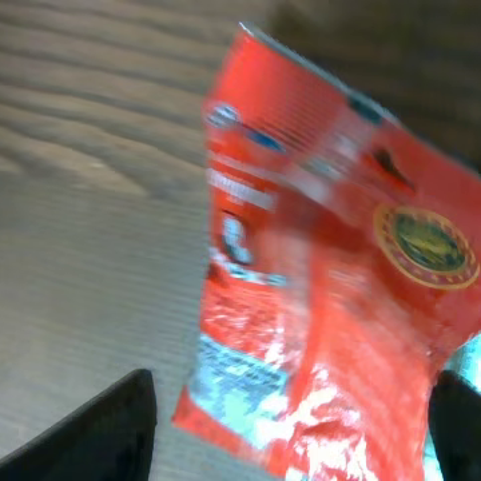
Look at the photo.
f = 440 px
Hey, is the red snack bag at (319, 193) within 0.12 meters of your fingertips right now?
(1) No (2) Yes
2
